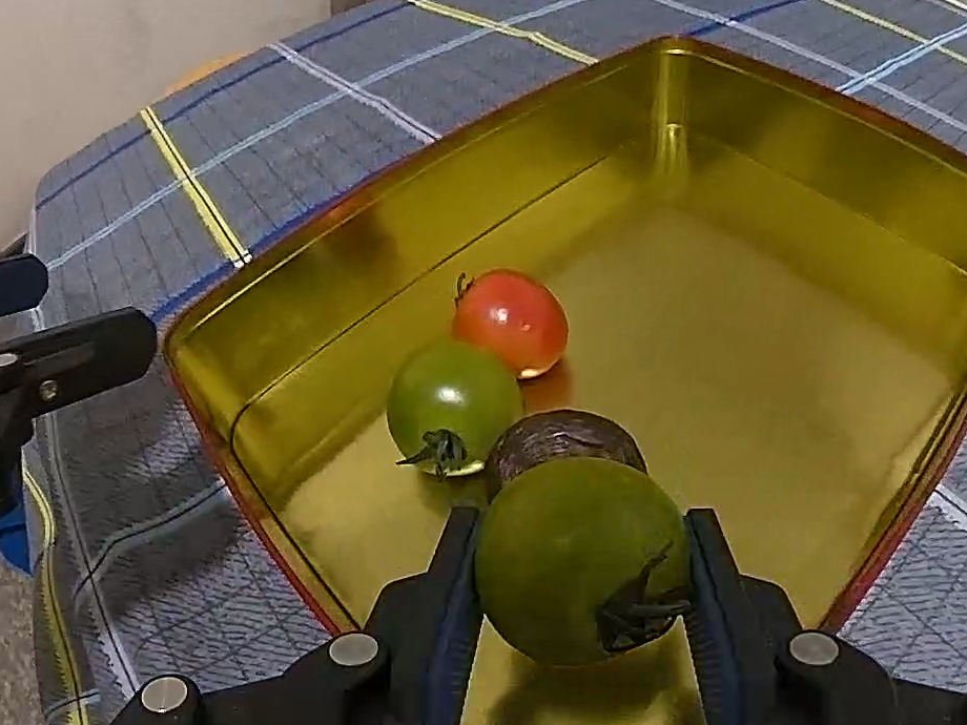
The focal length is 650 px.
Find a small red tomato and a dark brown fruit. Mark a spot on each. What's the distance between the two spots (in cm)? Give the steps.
Small red tomato: at (508, 313), depth ≈ 18.5 cm
Dark brown fruit: at (542, 436), depth ≈ 15.5 cm
Difference across the image ≈ 3.4 cm
Depth difference = 18.5 - 15.5 = 3.0 cm
Total distance = √(difference across the image² + depth difference²) = √(3.4² + 3.0²) = 4.5 cm
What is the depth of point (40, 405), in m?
0.107
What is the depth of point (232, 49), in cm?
128.5
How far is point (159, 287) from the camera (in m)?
0.247
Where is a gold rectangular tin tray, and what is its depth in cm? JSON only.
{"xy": [794, 285], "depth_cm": 22.3}
